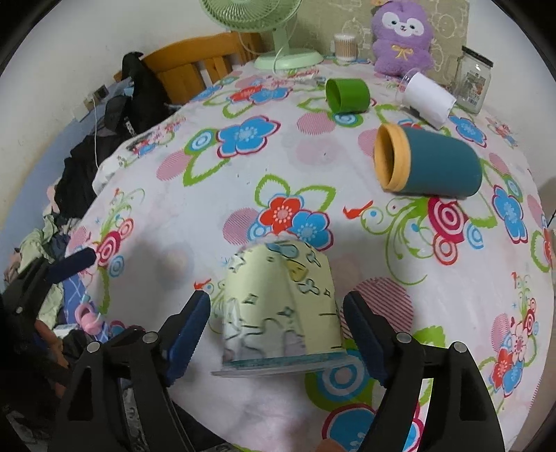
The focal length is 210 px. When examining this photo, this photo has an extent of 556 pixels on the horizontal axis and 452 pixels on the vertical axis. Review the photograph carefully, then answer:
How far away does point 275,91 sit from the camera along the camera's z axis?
0.31 meters

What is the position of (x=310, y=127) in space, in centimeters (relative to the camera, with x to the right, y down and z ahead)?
(4.3, -14.0, 24.2)

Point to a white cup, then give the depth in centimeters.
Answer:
(427,97), 18.5 centimeters

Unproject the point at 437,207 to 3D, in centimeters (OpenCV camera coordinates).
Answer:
(15.7, -3.0, 16.4)

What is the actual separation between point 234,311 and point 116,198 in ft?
0.94

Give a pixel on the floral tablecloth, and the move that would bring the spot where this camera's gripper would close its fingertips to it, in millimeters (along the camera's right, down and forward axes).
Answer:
(215, 194), offset (-64, -82, 85)

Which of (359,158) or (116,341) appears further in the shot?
(359,158)

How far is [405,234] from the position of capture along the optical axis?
0.521 ft

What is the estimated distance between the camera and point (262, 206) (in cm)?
19.5

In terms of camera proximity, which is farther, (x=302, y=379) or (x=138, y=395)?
(x=302, y=379)

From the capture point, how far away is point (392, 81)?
0.979 feet

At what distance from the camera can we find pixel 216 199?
0.688 feet

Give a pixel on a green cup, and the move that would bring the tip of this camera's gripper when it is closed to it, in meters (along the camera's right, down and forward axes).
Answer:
(347, 93), offset (0.089, -0.218, 0.084)

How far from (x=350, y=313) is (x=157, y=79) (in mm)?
1087

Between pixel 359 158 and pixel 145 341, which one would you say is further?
pixel 359 158

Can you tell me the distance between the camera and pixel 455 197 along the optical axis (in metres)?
0.16

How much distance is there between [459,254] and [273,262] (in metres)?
0.17

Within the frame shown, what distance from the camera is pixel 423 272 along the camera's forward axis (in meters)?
0.14

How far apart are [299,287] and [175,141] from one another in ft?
1.02

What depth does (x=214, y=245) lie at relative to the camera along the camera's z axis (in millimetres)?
185

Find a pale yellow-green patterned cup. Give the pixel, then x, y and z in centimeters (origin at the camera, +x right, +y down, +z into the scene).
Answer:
(279, 306), at (0.2, 3.0, 9.0)
